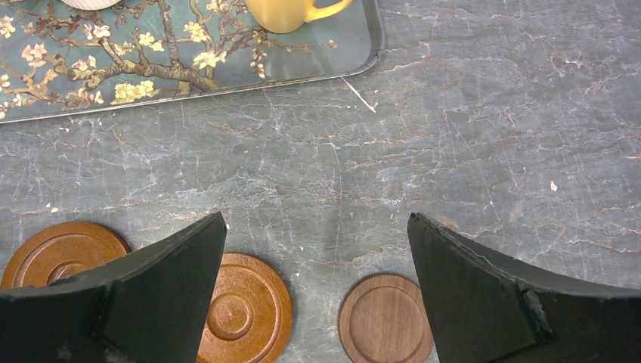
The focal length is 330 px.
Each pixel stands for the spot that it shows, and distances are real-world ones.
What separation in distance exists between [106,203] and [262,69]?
19.9 cm

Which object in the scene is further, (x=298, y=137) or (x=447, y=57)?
(x=447, y=57)

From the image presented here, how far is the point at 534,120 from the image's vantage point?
0.348m

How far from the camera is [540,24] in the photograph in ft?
1.220

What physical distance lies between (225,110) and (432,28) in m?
0.245

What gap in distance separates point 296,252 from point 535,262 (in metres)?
0.235

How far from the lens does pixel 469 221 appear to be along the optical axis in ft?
1.059

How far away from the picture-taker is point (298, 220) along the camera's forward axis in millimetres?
314

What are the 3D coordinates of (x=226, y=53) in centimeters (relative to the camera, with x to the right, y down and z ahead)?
(-9.6, -13.3, 33.6)

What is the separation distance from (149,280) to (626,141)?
1.528 ft

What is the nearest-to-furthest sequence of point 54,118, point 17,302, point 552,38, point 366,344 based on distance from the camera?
point 17,302 < point 366,344 < point 54,118 < point 552,38

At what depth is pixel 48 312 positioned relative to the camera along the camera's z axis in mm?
53

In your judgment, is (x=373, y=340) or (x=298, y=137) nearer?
(x=373, y=340)

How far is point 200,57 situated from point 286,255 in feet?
0.714

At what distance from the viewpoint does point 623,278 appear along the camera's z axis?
0.322 meters

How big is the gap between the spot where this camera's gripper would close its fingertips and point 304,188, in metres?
0.171

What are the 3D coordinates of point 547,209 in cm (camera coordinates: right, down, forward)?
(23.3, 2.7, 33.0)

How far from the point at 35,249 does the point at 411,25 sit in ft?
1.413

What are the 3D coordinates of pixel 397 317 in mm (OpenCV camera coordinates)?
(72, 122, 296)

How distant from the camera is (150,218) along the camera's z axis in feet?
1.004

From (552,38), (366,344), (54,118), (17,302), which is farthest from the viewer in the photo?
(552,38)

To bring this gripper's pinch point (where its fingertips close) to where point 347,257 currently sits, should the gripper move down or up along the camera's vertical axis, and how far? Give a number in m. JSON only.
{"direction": "down", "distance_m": 0.054}

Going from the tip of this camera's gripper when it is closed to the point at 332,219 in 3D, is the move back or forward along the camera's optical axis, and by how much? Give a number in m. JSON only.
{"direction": "forward", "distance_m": 0.166}

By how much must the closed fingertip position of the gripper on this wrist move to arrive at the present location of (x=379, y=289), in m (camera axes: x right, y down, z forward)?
(0.057, 0.081, 0.151)

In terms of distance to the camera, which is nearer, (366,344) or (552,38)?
(366,344)

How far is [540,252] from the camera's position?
32.1cm

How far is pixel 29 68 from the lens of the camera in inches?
12.69
